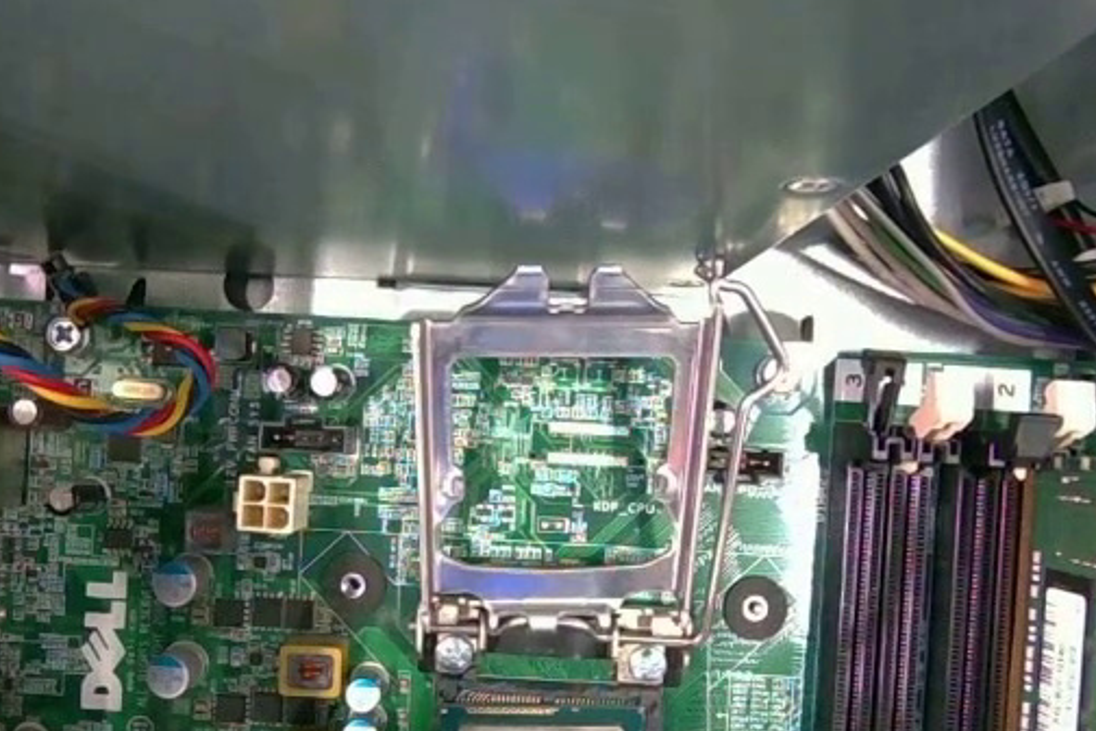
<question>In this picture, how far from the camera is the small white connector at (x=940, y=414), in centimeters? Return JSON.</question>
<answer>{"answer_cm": 14.1}</answer>
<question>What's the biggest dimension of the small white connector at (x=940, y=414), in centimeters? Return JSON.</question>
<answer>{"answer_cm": 1.2}</answer>
